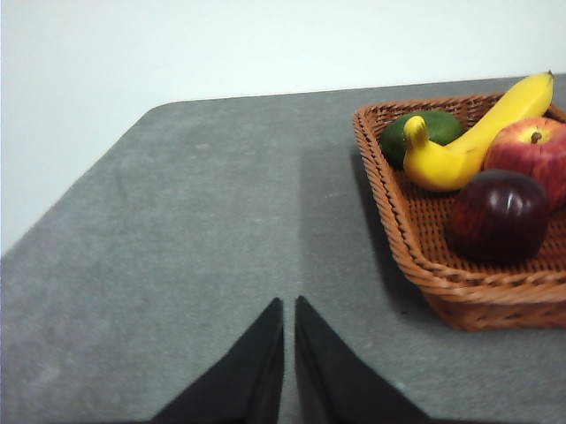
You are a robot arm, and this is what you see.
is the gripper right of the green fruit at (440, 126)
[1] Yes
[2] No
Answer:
[2] No
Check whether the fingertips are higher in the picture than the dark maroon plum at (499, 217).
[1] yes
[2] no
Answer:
[2] no
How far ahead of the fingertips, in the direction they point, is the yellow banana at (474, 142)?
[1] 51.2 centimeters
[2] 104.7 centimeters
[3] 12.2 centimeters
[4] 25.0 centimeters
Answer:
[4] 25.0 centimeters
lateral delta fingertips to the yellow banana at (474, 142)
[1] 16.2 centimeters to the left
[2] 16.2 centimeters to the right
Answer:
[2] 16.2 centimeters to the right
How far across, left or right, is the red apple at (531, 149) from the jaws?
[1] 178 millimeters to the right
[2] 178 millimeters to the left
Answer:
[1] 178 millimeters to the right
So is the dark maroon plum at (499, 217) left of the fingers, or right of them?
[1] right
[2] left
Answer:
[1] right
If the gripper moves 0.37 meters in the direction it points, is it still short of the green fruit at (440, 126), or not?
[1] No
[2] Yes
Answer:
[1] No
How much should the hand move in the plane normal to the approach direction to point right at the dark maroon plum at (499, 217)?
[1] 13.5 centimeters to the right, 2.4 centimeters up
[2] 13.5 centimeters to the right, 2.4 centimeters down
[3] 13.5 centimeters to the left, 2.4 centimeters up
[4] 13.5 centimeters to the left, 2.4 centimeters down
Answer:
[2] 13.5 centimeters to the right, 2.4 centimeters down
